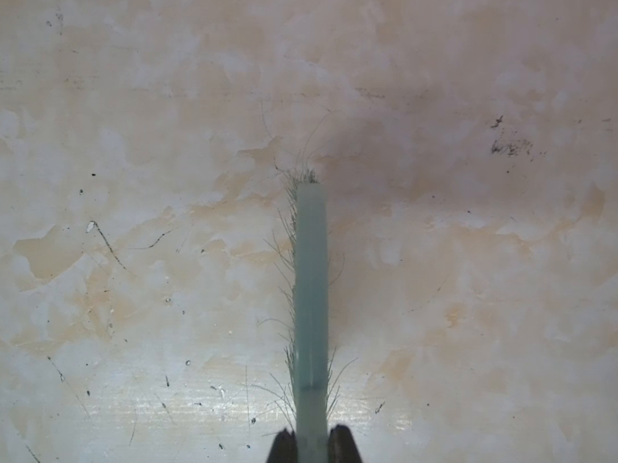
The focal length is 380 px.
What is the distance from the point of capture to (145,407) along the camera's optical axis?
0.801 ft

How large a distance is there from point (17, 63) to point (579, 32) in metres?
0.355

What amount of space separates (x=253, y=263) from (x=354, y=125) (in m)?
0.104

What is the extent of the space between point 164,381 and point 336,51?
0.737 feet

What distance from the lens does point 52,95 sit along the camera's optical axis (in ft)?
0.790

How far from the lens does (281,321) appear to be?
24.4 centimetres

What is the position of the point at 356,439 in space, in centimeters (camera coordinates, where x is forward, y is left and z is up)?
(24.5, -3.0, -12.5)

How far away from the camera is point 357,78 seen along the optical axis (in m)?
0.242

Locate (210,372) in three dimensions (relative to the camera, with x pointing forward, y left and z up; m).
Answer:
(0.244, 0.062, -0.084)

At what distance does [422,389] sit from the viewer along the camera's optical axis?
244mm

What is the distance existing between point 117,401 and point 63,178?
136mm

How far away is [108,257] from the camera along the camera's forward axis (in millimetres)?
243

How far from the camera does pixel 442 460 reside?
24.5 cm

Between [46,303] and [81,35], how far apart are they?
15.9 centimetres

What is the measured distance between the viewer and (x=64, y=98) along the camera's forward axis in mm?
241

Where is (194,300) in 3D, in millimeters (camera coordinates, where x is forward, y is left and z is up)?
(243, 73, -41)

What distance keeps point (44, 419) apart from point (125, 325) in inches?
3.01

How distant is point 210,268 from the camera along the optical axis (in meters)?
0.243
